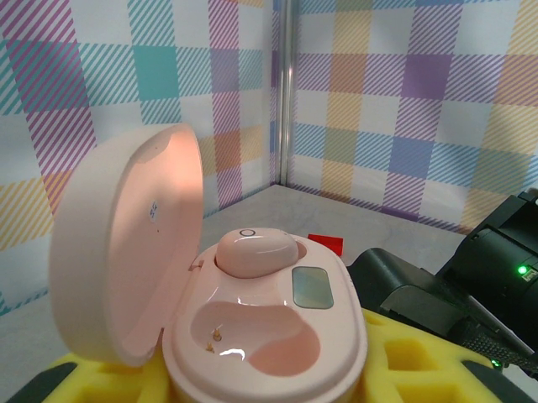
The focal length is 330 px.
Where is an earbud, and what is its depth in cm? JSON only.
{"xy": [255, 252], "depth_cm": 7.8}
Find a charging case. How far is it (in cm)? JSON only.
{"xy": [279, 336], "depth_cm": 6.2}
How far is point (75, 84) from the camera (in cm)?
47.3
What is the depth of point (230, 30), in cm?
69.1
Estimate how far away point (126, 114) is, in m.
0.548
